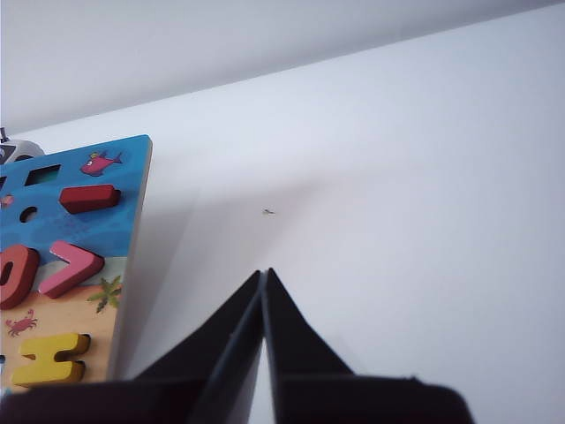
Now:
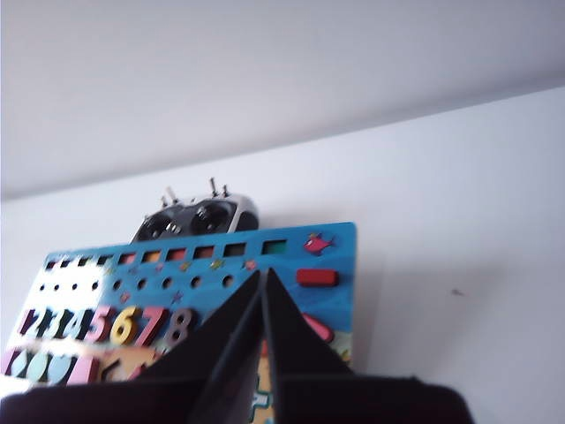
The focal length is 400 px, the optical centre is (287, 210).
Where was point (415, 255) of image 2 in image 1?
[230, 185]
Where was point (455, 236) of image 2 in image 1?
[272, 164]
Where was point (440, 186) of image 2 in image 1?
[264, 128]
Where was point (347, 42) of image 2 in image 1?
out of view
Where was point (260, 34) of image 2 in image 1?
out of view
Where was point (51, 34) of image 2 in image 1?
out of view
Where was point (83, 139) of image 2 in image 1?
out of view
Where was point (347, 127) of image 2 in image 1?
[177, 90]
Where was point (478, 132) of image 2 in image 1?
[303, 85]
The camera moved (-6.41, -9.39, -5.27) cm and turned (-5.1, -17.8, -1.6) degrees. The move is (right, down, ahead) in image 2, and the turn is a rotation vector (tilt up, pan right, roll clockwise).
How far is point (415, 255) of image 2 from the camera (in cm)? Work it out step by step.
Same point in image 1: (230, 185)
Lens distortion: small
Corrected for the turn = (230, 185) rotated by (5.1, 17.8, 1.6) degrees = (357, 149)
Parallax in y = 149 − 255 = -106 px
Pixels from centre = 149 − 210 = -61 px
Depth = (focal length × move down − pixels from centre × move ahead) / parallax = (400 × (-9.39) − (-61) × (-5.27)) / (-106) = (-3756 − 321.47) / (-106) = -4077.47 / (-106) = 38.5 cm
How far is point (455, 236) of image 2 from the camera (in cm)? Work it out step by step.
Same point in image 1: (272, 164)
Lens distortion: small
Corrected for the turn = (272, 164) rotated by (5.1, 17.8, 1.6) degrees = (402, 126)
Parallax in y = 126 − 236 = -110 px
Pixels from centre = 126 − 210 = -84 px
Depth = (focal length × move down − pixels from centre × move ahead) / parallax = (400 × (-9.39) − (-84) × (-5.27)) / (-110) = (-3756 − 442.68) / (-110) = -4198.68 / (-110) = 38.2 cm
